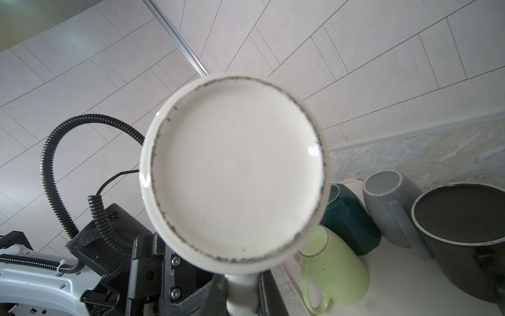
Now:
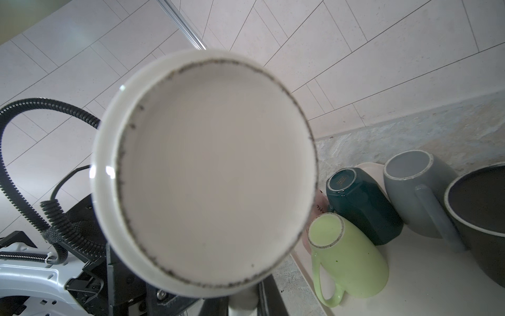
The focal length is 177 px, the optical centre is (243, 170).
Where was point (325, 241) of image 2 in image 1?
[313, 250]
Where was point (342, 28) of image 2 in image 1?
[327, 60]
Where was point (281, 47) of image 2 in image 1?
[274, 71]
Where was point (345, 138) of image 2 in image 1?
[331, 155]
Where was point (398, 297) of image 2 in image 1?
[377, 302]
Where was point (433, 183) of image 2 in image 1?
[403, 199]
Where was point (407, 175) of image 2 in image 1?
[381, 191]
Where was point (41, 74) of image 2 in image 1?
[38, 83]
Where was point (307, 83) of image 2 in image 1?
hidden
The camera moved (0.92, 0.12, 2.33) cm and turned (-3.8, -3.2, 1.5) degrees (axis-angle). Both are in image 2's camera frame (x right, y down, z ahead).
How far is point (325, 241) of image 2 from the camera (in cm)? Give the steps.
In image 1: (313, 250)
Lens distortion: small
Without the rotation = (313, 250) rotated by (3.8, 3.2, -1.5) degrees = (325, 236)
Disparity in y = 236 − 241 = -5 px, too small to triangulate
Depth ≈ 24.8 cm
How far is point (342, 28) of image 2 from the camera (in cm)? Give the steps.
In image 1: (327, 60)
Lens distortion: small, but non-square pixels can throw off triangulation
Depth ≈ 42.1 cm
